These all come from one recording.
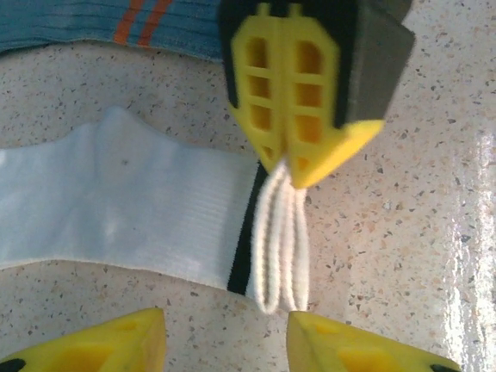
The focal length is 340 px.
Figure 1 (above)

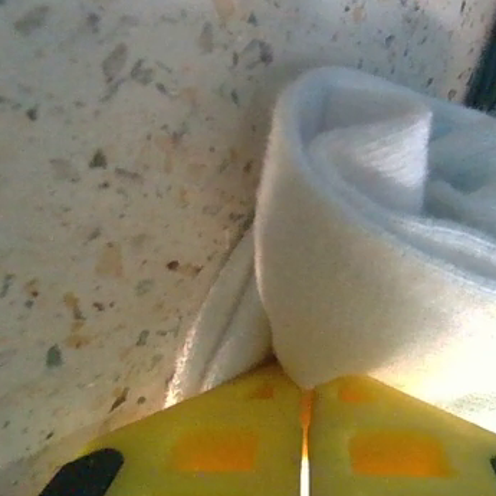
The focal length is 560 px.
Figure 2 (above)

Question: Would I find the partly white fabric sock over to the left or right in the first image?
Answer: left

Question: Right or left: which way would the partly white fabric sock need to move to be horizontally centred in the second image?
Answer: left

